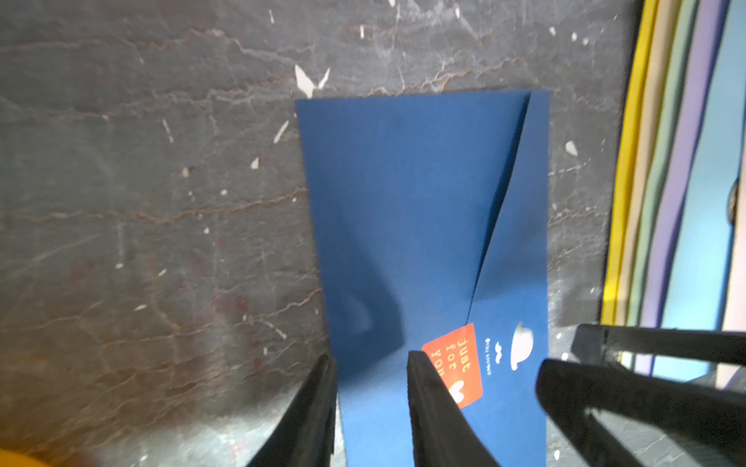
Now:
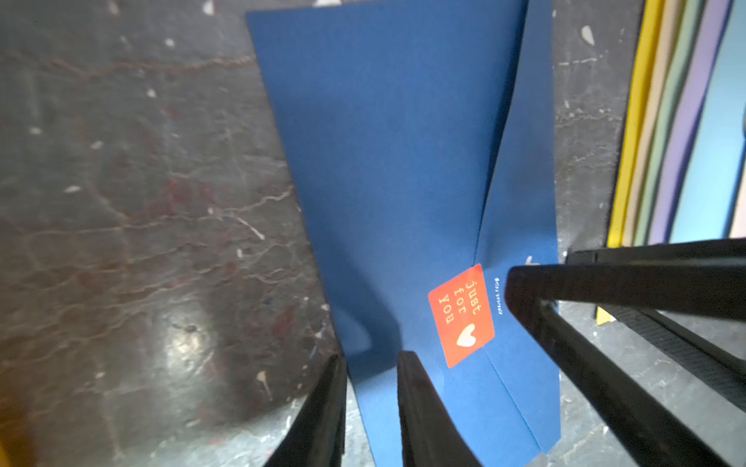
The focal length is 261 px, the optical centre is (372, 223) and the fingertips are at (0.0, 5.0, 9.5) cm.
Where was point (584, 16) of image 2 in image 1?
[567, 134]
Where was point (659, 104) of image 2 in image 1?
[643, 199]
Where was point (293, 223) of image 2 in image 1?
[311, 323]
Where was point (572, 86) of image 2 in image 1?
[559, 191]
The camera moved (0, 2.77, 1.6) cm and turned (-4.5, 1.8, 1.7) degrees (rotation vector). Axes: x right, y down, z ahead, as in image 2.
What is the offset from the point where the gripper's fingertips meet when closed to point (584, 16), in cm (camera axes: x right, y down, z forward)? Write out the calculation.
In image 1: (567, 134)
Lens distortion: small
Corrected for the turn = (567, 134) rotated by (4.5, -1.8, -1.7) degrees = (557, 107)
Disparity in y = 107 - 16 = 91 px
Pixels from centre = 107 - 223 = -116 px
Depth = (focal length · move down - pixels from centre · move ahead) / disparity = (261 · 2.77 - (-116) · 1.6) / 91 = (722.97 - (-185.6)) / 91 = 908.57 / 91 = 10.0 cm
Right of the camera ≈ 8.2 cm
Down from the camera ≈ -7.4 cm
From the fingertips = (right, down, depth) - fingertips = (8.2, -7.4, 10.0) - (0.0, 5.0, 9.5) = (8.2, -12.4, 0.5) cm
Would the fingertips close on that exact spot? no
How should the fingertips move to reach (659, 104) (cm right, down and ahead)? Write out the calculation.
In image 1: (643, 199)
Lens distortion: small
Corrected for the turn = (643, 199) rotated by (4.5, -1.8, -1.7) degrees = (628, 171)
Disparity in y = 171 - 104 = 67 px
Pixels from centre = 171 - 223 = -52 px
Depth = (focal length · move down - pixels from centre · move ahead) / disparity = (261 · 2.77 - (-52) · 1.6) / 67 = (722.97 - (-83.2)) / 67 = 806.17 / 67 = 12.0 cm
Right of the camera ≈ 13.2 cm
Down from the camera ≈ -5.1 cm
From the fingertips = (right, down, depth) - fingertips = (13.2, -5.1, 12.0) - (0.0, 5.0, 9.5) = (13.2, -10.1, 2.5) cm
Would the fingertips close on that exact spot? no
